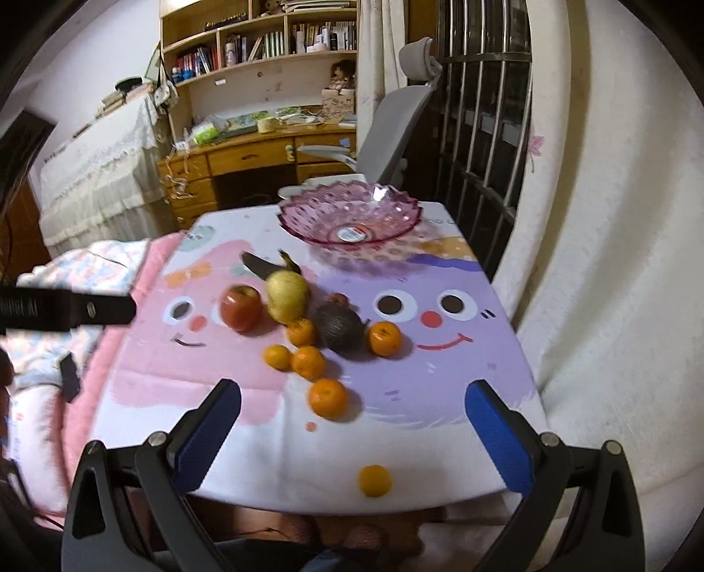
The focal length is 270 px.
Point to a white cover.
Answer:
(616, 308)

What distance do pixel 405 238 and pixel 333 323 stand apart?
300 mm

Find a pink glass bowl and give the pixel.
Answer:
(350,215)

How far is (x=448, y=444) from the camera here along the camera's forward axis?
0.861ft

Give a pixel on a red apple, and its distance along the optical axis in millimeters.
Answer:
(240, 307), 346 millimeters

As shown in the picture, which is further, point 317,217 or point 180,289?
point 317,217

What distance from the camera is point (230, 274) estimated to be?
1.546ft

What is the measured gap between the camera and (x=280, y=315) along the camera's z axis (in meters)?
0.35

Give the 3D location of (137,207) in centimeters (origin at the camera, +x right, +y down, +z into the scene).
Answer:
(-130.3, -57.9, 116.8)

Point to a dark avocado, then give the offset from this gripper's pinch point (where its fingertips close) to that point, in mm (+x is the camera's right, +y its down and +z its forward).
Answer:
(339,328), offset (-17, -6, 192)

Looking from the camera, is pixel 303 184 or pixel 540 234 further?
pixel 303 184

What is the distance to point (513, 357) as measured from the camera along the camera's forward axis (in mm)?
337

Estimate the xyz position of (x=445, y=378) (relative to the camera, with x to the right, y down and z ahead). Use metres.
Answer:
(0.118, 0.097, 0.322)

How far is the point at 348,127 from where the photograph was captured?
114.7cm

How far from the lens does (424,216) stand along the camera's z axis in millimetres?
612

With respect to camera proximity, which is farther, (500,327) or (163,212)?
(163,212)

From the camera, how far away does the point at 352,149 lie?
121.4 cm

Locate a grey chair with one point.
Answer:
(396, 132)

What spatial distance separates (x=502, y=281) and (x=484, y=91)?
629 millimetres

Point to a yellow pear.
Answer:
(287, 295)

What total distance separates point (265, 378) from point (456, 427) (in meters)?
0.24

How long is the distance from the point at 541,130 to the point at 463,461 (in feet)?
1.28

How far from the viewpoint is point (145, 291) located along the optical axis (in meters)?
0.64
